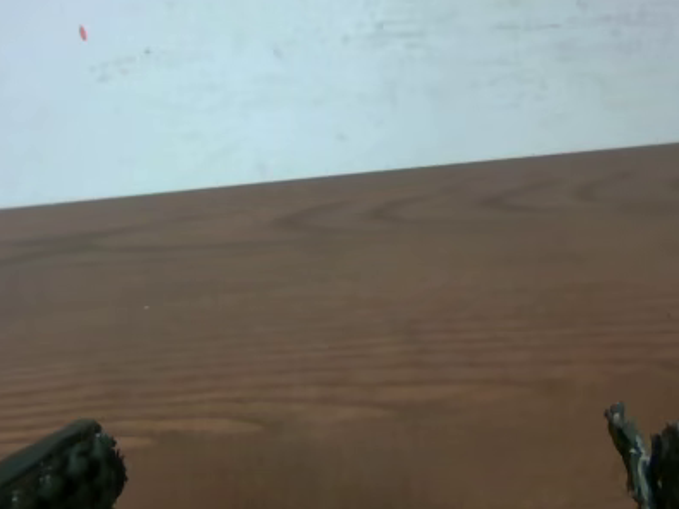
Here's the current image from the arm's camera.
Tell me the distance between the camera and point (621, 210). A rough figure will do. Say it as you would aloud.

Forty-nine centimetres.

Is distance camera to point (102, 348) smaller than 30 centimetres?

No.

Estimate the distance from the camera to point (554, 382). A rough figure will do. Say it as you would aloud.

Thirty-two centimetres.

Depth comparison between point (497, 98) and point (483, 463): which is farther?

Point (497, 98).

In this picture, how far from the camera is point (269, 327)? A rough figure will do. Say it as you would aloud.

Forty centimetres.

